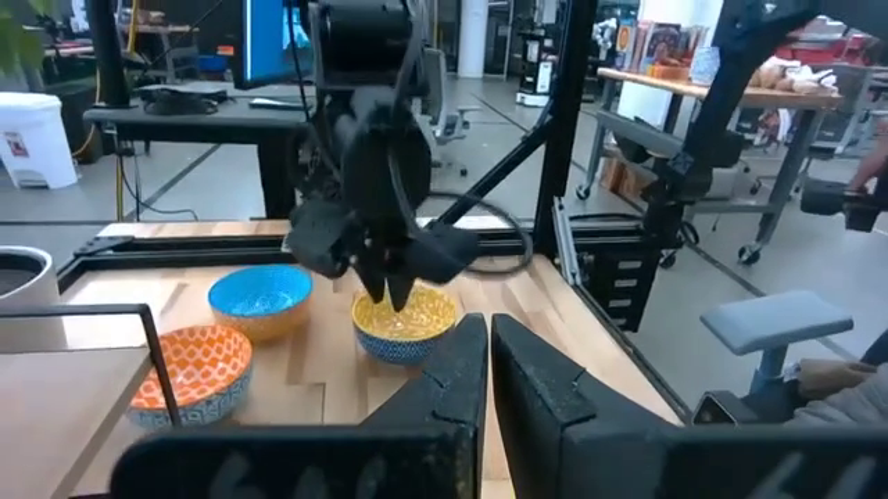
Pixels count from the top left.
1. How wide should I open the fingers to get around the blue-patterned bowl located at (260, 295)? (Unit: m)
~0.115 m.
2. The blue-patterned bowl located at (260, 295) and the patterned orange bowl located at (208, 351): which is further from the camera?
The blue-patterned bowl.
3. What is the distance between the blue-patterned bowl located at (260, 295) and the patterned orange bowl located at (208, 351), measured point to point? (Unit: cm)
~11.0 cm.
